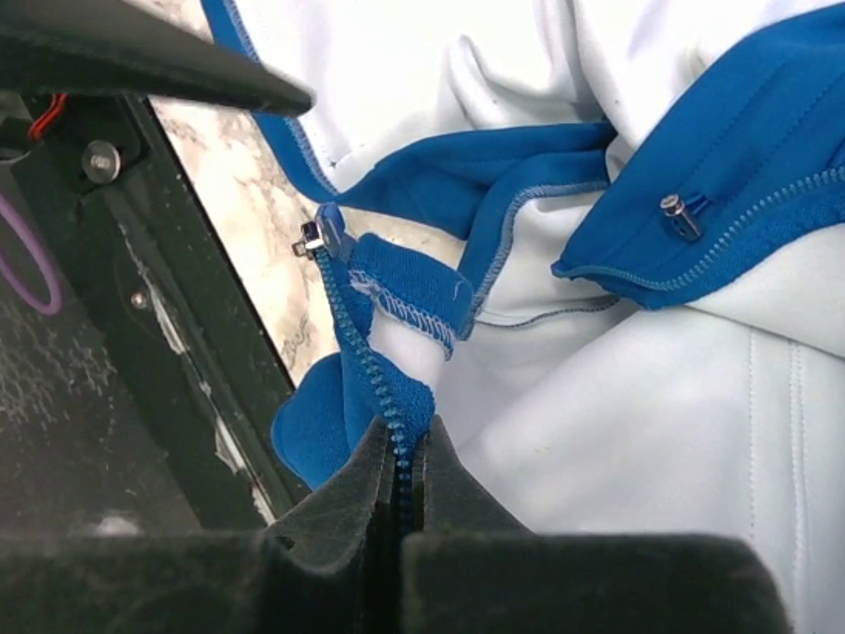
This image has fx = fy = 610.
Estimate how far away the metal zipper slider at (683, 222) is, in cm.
26.5
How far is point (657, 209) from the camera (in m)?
0.28
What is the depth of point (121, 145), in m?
0.42
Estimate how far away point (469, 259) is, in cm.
35.4
